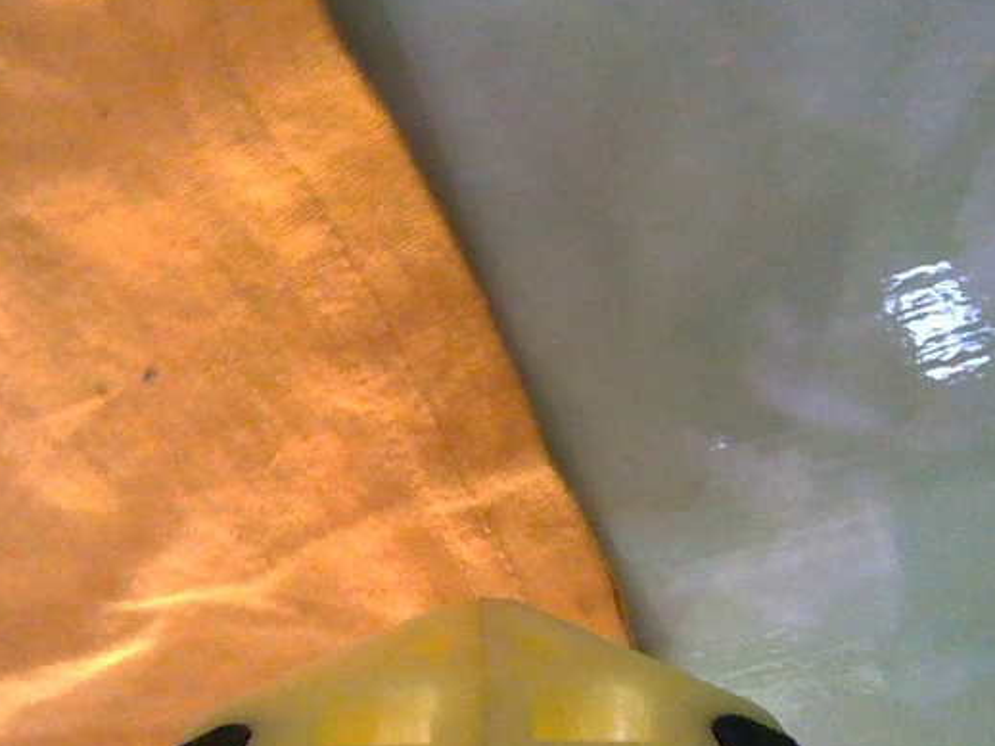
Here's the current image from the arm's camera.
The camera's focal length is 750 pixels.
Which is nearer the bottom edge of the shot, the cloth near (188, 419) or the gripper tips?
The gripper tips.
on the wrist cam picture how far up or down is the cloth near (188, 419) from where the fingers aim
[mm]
Up 15 mm.
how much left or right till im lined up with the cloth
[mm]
Left 44 mm.
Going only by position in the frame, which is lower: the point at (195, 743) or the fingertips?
The point at (195, 743).
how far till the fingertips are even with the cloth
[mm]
28 mm.
